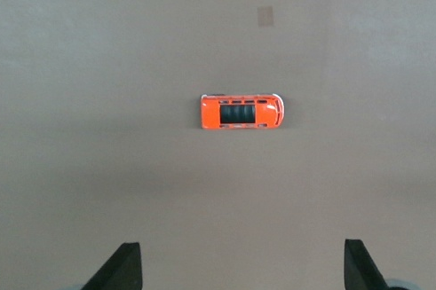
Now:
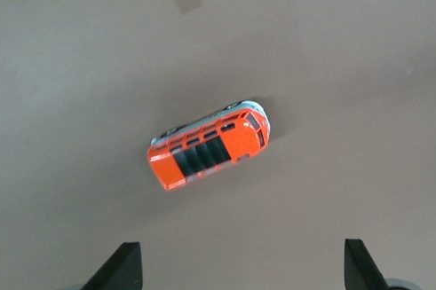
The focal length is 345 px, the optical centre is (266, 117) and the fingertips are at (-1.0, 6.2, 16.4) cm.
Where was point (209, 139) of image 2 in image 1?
[247, 104]
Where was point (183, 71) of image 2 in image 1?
[243, 60]
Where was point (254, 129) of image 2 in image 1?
[276, 111]
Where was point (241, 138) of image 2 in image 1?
[266, 112]
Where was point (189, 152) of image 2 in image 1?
[231, 107]
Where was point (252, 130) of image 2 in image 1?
[274, 111]
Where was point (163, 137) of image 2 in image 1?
[213, 95]
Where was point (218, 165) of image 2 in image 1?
[245, 123]
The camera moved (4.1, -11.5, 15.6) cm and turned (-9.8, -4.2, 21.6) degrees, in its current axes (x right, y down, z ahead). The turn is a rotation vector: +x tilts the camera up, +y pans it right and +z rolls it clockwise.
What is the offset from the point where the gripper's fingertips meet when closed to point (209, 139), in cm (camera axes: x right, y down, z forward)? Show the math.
Same point in image 1: (247, 104)
Lens distortion: small
Without the rotation = (247, 104) rotated by (9.8, 4.2, -21.6) degrees = (257, 49)
Disparity in y = 49 - 139 = -90 px
Pixels from centre = 49 - 117 = -68 px
Depth = (focal length * move down - pixels from centre * move ahead) / disparity = (345 * (-11.5) - (-68) * 15.6) / (-90) = (-3967.5 - (-1060.8)) / (-90) = -2906.7 / (-90) = 32.3 cm
Right of the camera = (x - centre x) * depth / focal length = (209 - 266) * 32.3 / 345 = -5.3 cm
Down from the camera = (y - centre y) * depth / focal length = (139 - 117) * 32.3 / 345 = 2.1 cm
Offset = (right, down, depth) - fingertips = (-5.3, 2.1, 32.3) - (-1.0, 6.2, 16.4) = (-4.3, -4.1, 15.9) cm
Between the fingers? no
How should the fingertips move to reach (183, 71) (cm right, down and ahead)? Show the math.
Same point in image 1: (243, 60)
Lens distortion: small
Without the rotation = (243, 60) rotated by (9.8, 4.2, -21.6) degrees = (236, 7)
Disparity in y = 7 - 71 = -64 px
Pixels from centre = 7 - 117 = -110 px
Depth = (focal length * move down - pixels from centre * move ahead) / disparity = (345 * (-11.5) - (-110) * 15.6) / (-64) = (-3967.5 - (-1716)) / (-64) = -2251.5 / (-64) = 35.2 cm
Right of the camera = (x - centre x) * depth / focal length = (183 - 266) * 35.2 / 345 = -8.5 cm
Down from the camera = (y - centre y) * depth / focal length = (71 - 117) * 35.2 / 345 = -4.7 cm
Offset = (right, down, depth) - fingertips = (-8.5, -4.7, 35.2) - (-1.0, 6.2, 16.4) = (-7.5, -10.9, 18.8) cm
Between the fingers? no
